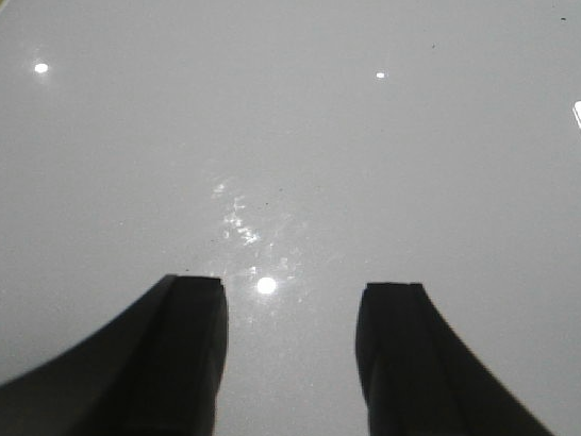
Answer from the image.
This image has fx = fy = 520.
Question: How far away does pixel (x=476, y=200) sit from the point where this was shot? In cm, please. Number only.
Answer: 41.1

Question: How far away does pixel (x=459, y=185) sit from the point where this was shot? In cm, please. Number only.
Answer: 42.2

Question: How far away does pixel (x=422, y=400) sit from the point where this was shot? In cm, please. Number only.
Answer: 8.1

Question: How far away does pixel (x=333, y=362) sit from the point where this was shot? In cm, please. Number only.
Answer: 32.8

Question: How far away does pixel (x=465, y=297) sit from the point where this was shot? In cm, please. Number only.
Answer: 35.8

